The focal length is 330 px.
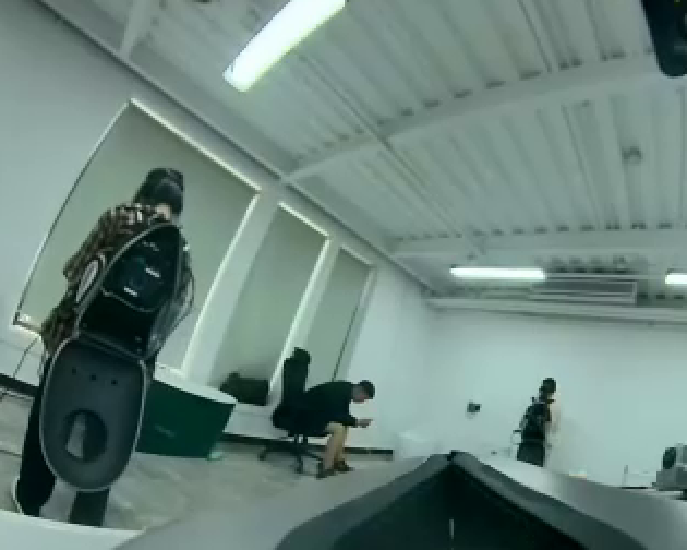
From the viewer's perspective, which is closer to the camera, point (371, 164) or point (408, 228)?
point (371, 164)

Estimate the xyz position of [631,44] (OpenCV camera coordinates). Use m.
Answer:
(1.425, -1.292, 1.104)

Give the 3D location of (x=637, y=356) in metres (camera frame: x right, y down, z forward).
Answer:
(3.469, 1.001, 2.838)

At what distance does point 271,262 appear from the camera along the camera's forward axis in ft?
12.386

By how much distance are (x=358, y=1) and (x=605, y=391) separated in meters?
4.532

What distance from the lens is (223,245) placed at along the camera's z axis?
3522 millimetres

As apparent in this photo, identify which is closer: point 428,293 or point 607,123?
point 607,123

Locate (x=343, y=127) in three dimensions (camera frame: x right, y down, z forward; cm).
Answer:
(-3.9, -129.8, 282.9)

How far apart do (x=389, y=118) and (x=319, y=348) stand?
2.722 m

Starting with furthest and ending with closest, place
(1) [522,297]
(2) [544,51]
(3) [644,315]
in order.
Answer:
(1) [522,297], (3) [644,315], (2) [544,51]

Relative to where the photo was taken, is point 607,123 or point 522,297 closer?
point 607,123

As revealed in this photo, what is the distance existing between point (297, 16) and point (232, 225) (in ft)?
7.750

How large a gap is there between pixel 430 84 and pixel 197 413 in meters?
3.039

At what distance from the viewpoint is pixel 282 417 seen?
3.208m

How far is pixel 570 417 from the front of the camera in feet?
10.368

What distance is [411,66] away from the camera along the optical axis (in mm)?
1985

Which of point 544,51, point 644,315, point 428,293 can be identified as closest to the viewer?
point 544,51

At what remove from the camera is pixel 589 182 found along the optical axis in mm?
2064

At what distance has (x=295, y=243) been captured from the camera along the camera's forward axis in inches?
155.04

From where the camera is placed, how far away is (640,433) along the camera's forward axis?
8.212ft

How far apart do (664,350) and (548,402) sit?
5.308ft

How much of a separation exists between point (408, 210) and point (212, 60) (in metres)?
2.417

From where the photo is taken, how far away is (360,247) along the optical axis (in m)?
4.410
